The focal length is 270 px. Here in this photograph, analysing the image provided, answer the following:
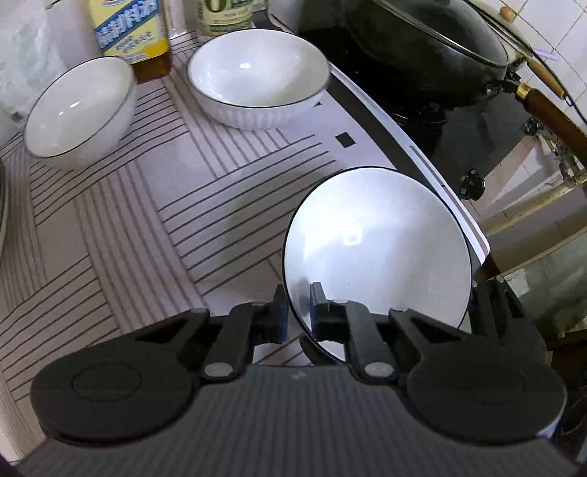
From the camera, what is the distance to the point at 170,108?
0.801 ft

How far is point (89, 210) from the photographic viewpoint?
198mm

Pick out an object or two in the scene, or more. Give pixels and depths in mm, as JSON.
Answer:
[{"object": "striped mat", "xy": [128, 219], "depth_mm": 201}, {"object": "ribbed white bowl", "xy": [256, 73], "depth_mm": 242}, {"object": "stove", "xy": [458, 121], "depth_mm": 389}, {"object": "black lidded wok", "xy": [421, 40], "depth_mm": 213}]

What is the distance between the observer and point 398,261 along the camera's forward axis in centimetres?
18.0

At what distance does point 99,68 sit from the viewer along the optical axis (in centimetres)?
18.1

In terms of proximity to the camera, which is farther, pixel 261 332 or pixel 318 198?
pixel 318 198

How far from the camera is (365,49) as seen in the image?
272 mm

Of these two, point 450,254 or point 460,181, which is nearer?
point 450,254

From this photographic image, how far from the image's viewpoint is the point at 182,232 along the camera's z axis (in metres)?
0.206

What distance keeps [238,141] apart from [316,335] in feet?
0.640

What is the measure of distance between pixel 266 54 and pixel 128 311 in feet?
0.856

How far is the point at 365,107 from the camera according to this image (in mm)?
281

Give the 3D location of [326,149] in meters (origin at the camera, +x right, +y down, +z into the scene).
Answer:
(0.029, -0.073, 0.251)

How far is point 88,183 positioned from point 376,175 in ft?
0.828

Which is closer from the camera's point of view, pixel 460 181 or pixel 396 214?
pixel 396 214

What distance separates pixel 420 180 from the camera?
257mm

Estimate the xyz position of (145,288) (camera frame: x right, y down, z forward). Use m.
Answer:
(-0.116, 0.047, 0.186)

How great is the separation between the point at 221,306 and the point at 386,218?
0.133 m
